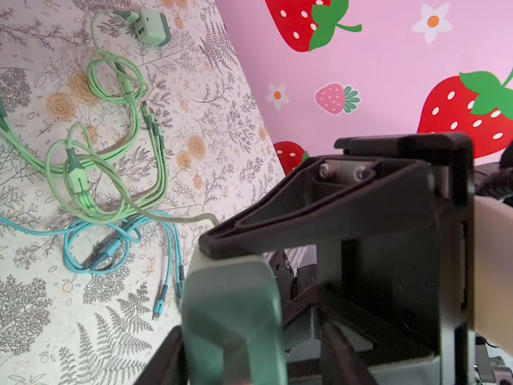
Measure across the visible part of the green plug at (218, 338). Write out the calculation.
True size ≈ 2.6 cm
Opposite edges: (184, 342), (282, 333)
Size in pixels = √((282 − 184)² + (342 − 333)²) = 98 px
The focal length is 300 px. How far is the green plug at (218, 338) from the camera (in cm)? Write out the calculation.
Depth = focal length × true size / size in pixels = 300 × 2.6 / 98 = 8.0 cm
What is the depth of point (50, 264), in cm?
29.5
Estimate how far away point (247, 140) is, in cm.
63.5
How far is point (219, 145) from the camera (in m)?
0.556
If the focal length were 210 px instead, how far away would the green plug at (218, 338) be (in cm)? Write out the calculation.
Depth = focal length × true size / size in pixels = 210 × 2.6 / 98 = 5.6 cm
